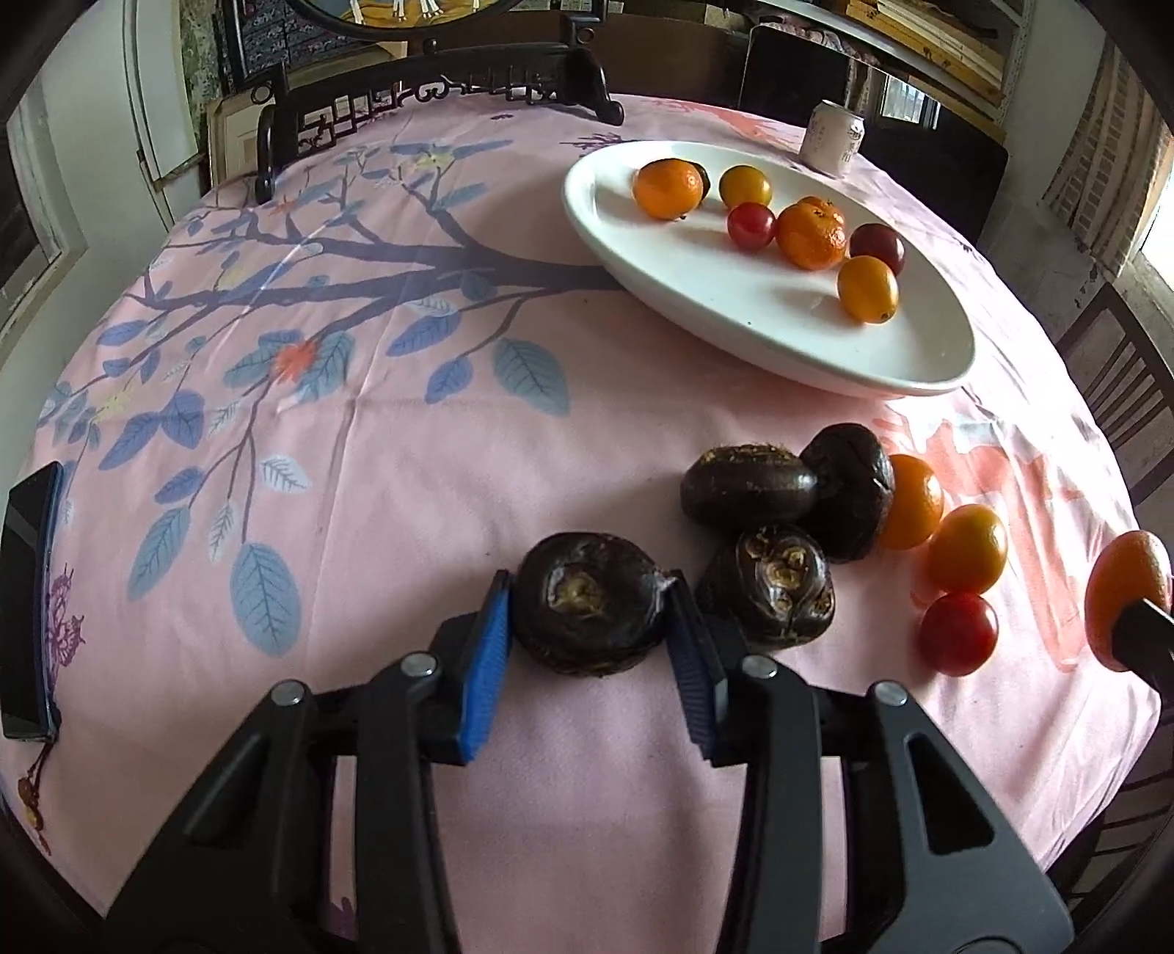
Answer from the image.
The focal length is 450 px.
Would shoving the white oval plate at <768, 312> rightward bring it closer to the middle of the picture? -> no
If a second camera were placed far out along the first camera's view direction, facing back at it, which object would it see as more distant, the dark brown fruit at <588, 594> or the red cherry tomato at <748, 223>? -> the dark brown fruit
If the white oval plate at <768, 312> gets towed away from the middle of the image, which side goes first, left or right? -> right
